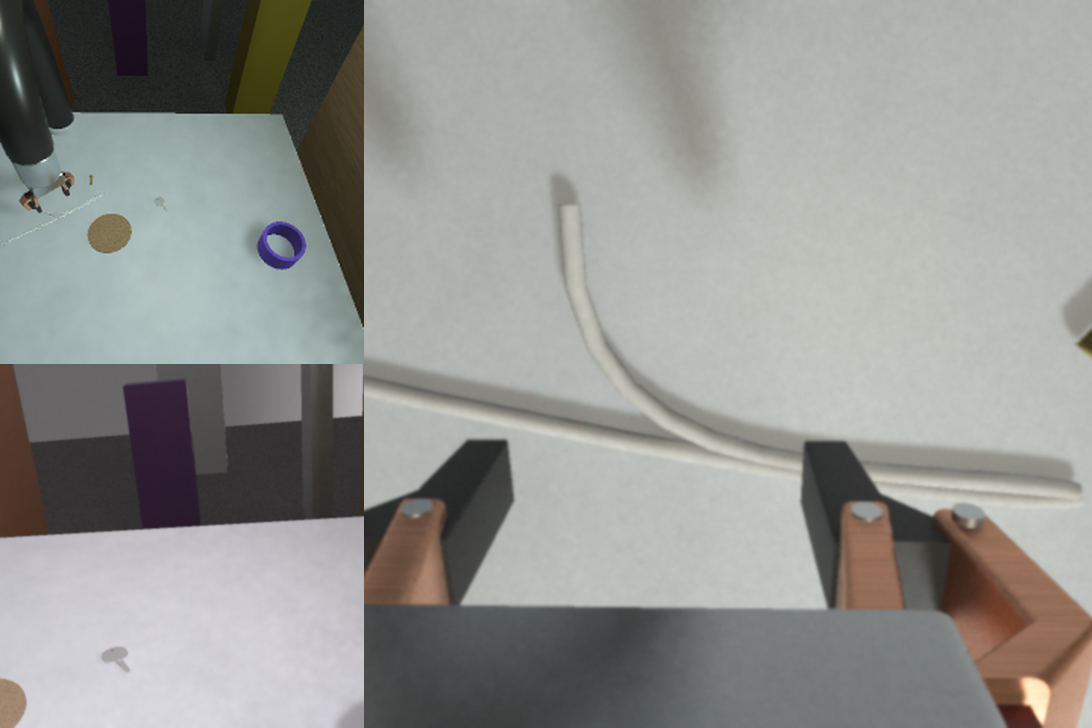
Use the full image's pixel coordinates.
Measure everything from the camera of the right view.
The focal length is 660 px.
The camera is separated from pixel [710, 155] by 0.155 m.
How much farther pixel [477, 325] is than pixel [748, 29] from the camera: 0.022 m.
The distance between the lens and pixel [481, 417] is 0.172 m.
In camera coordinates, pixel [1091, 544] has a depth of 0.187 m.
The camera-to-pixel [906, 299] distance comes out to 0.166 m.
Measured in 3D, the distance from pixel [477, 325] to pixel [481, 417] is 0.024 m.
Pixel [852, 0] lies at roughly 0.145 m from the camera.
